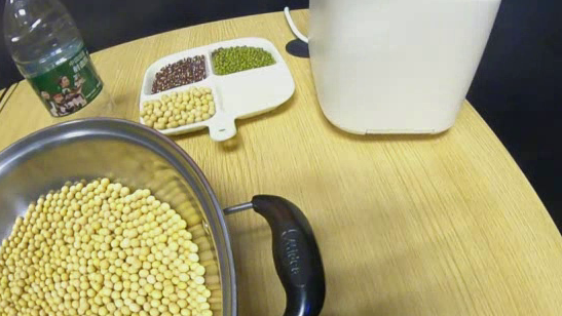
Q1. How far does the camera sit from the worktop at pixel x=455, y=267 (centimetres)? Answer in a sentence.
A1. By my estimate, the worktop at pixel x=455, y=267 is 21.4 centimetres from the camera.

